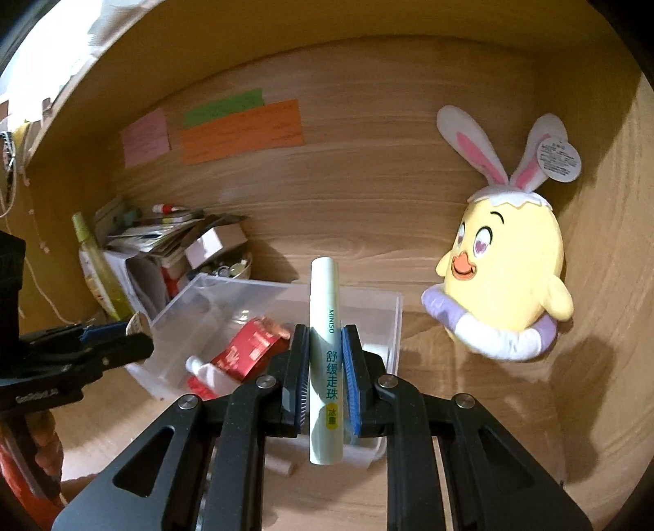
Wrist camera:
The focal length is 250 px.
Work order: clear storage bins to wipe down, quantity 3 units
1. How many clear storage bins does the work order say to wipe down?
The work order says to wipe down 3 units.
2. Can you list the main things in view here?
Gripper, pale green tube, clear plastic bin, red packet, plush toy, sticky notes, papers
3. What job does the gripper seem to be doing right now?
Holding a pale green tube near a clear bin
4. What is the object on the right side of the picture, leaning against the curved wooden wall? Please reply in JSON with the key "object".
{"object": "yellow chick plush toy with bunny ears"}
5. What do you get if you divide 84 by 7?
It's 12
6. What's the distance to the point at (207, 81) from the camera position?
26.5 centimetres
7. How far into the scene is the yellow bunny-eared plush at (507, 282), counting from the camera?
17.5 centimetres
